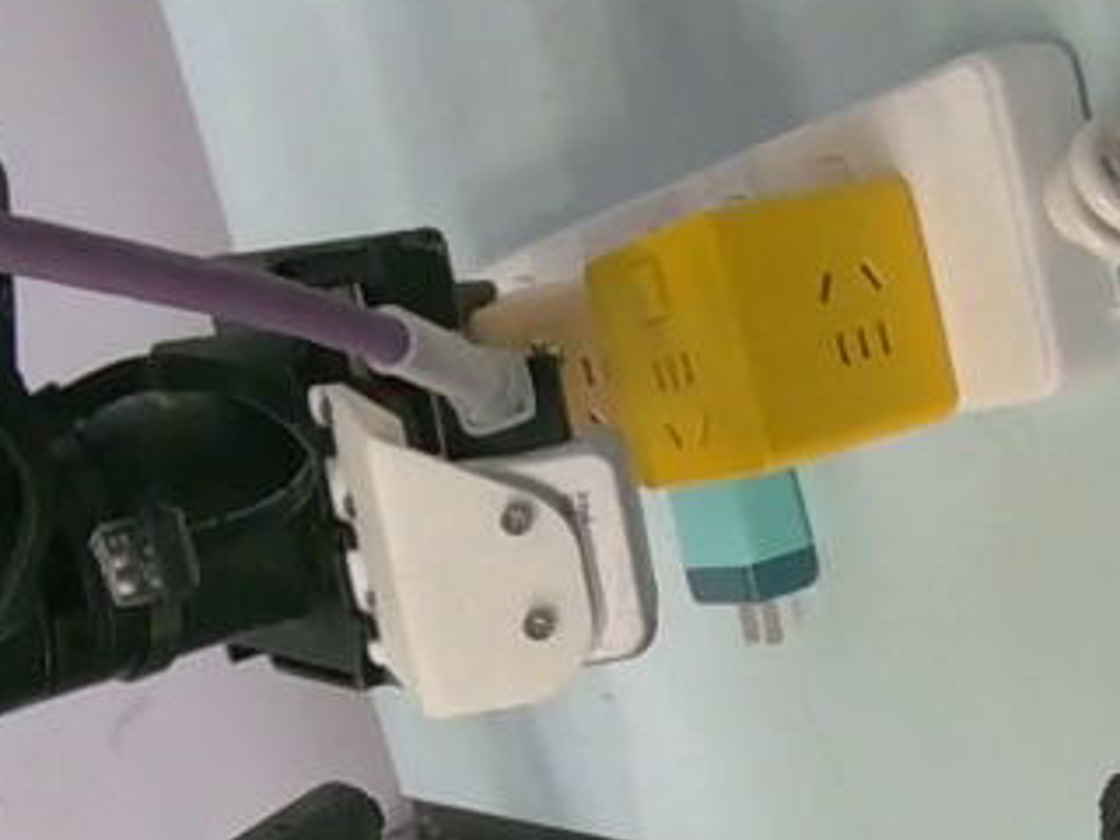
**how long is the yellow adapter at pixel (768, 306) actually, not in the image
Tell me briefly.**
81 millimetres, roughly.

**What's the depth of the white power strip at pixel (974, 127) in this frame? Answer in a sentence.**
The white power strip at pixel (974, 127) sits about 335 millimetres away.

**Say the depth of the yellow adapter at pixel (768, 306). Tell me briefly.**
Depth: 332 millimetres.

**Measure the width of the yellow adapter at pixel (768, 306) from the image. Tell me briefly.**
Somewhere near 57 millimetres.

